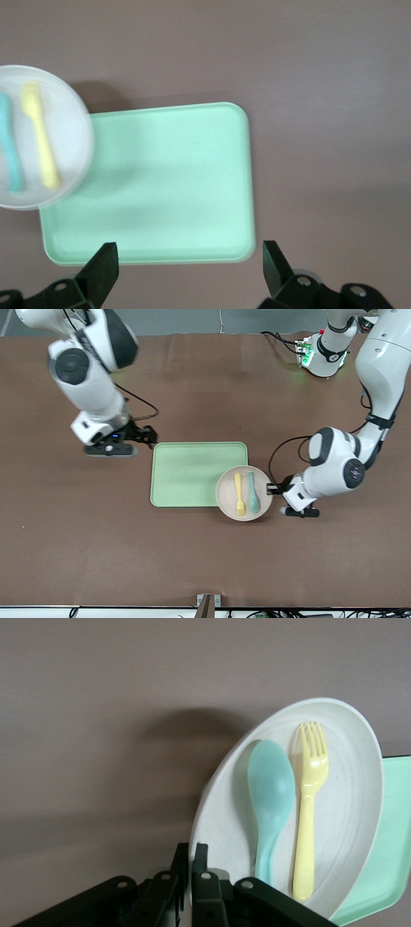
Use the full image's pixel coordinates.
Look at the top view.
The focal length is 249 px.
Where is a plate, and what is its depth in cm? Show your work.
Pixel: (61, 138)
Endpoints: (46, 71), (46, 203)
Size in pixels = 203 − 71 = 132 px
Physical size ≈ 20.0 cm
Depth = focal length × physical size ÷ size in pixels = 249 × 20.0 ÷ 132 = 37.7 cm
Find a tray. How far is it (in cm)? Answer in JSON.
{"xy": [167, 186], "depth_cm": 42.4}
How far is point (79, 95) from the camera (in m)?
0.425
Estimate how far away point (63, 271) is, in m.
0.443
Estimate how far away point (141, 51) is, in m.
0.404
